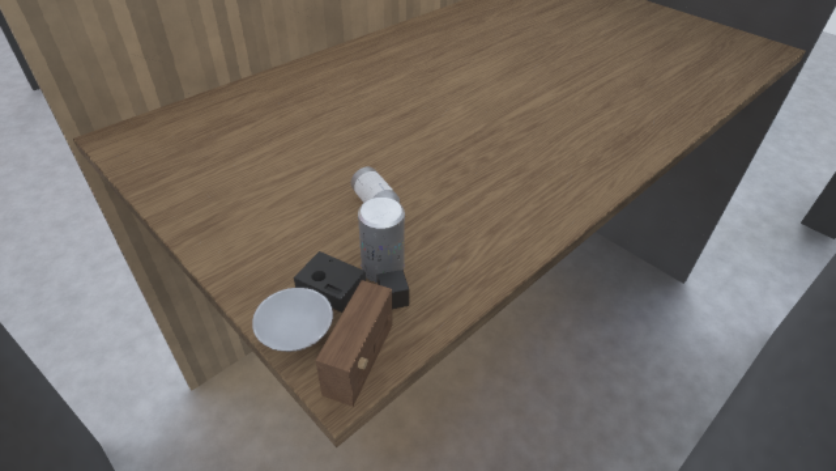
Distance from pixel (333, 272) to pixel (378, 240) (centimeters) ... 9
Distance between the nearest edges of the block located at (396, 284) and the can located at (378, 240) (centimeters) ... 1
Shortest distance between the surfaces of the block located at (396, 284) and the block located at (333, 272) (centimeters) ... 2
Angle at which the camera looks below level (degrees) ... 43
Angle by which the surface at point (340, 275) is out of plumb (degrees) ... 90
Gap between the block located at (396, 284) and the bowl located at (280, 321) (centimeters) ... 7
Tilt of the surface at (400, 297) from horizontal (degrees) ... 89
